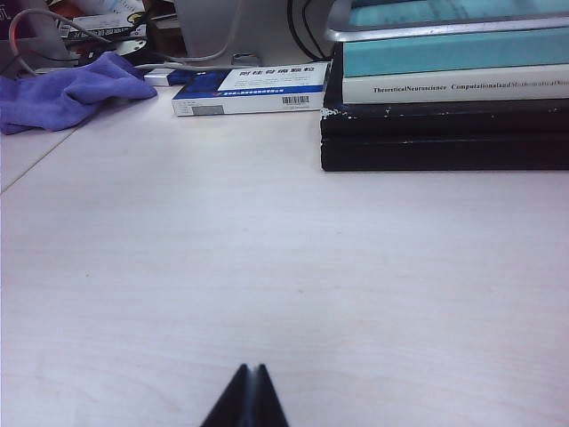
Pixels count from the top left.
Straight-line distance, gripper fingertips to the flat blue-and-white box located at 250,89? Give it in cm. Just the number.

43.7

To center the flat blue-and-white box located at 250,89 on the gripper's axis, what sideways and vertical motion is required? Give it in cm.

left 4.8, down 4.8

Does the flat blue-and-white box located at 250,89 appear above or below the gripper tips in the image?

above

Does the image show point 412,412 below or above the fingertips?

below

